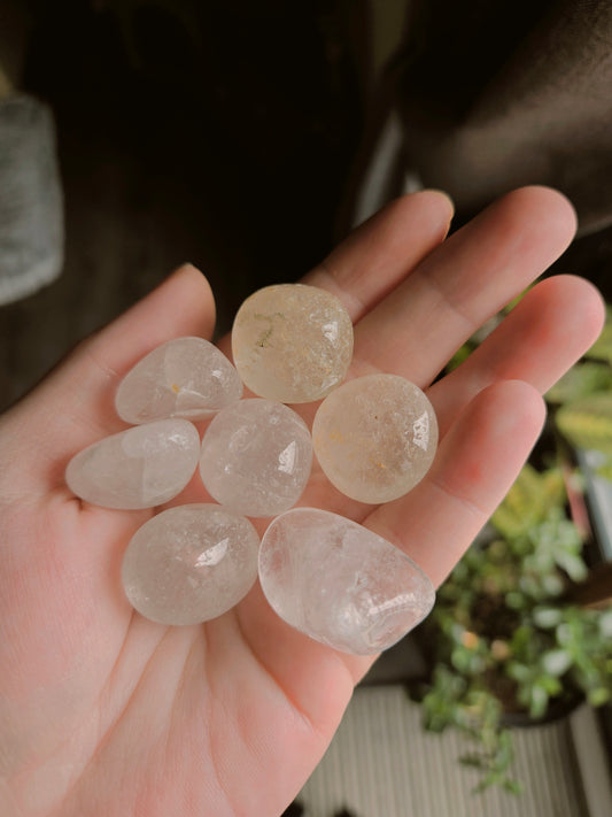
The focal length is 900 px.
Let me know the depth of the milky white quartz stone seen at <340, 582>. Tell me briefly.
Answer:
The milky white quartz stone seen at <340, 582> sits 18.3 cm from the camera.
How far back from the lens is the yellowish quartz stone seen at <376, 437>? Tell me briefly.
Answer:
The depth of the yellowish quartz stone seen at <376, 437> is 19.4 cm.
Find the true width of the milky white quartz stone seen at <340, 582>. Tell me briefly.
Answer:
In reality, the milky white quartz stone seen at <340, 582> is 2.4 cm wide.
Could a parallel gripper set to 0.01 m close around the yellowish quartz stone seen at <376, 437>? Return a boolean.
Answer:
False
